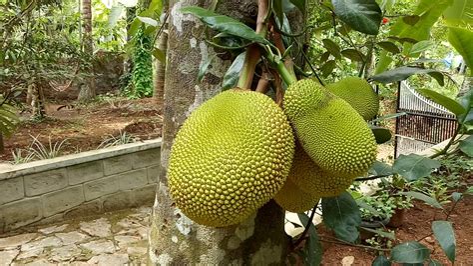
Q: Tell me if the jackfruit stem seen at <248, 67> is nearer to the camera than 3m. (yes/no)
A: Yes.
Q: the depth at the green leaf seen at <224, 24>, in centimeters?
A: 143.4cm.
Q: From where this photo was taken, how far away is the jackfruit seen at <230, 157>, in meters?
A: 1.283m.
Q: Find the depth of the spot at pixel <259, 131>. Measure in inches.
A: 51.8in.
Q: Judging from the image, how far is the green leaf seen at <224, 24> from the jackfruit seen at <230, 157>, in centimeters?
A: 31.5cm.
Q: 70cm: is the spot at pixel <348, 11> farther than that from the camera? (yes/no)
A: Yes.
